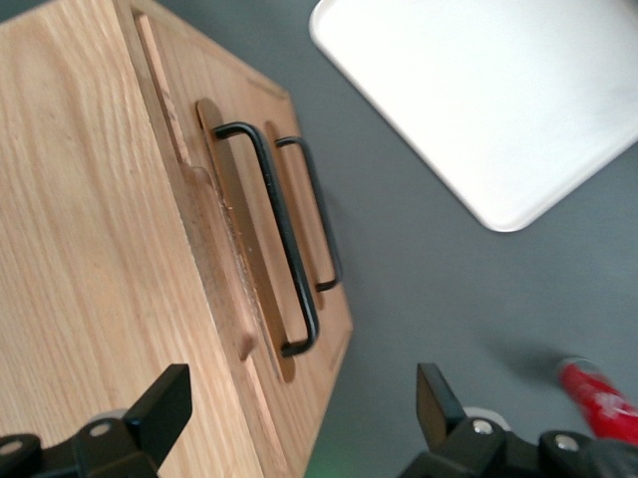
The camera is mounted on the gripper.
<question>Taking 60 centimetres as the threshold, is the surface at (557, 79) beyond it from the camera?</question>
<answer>no</answer>
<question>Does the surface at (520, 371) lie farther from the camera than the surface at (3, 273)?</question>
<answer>yes</answer>
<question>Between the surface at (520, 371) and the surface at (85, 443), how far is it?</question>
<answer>The distance is about 55.7 centimetres.</answer>
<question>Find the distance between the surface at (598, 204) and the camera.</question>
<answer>Maybe 46.3 centimetres.</answer>
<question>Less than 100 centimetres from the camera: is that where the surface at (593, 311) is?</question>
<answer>yes</answer>
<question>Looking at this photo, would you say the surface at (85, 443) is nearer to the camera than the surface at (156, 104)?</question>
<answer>yes</answer>
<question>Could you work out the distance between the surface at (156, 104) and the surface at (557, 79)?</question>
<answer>Just about 45.3 centimetres.</answer>
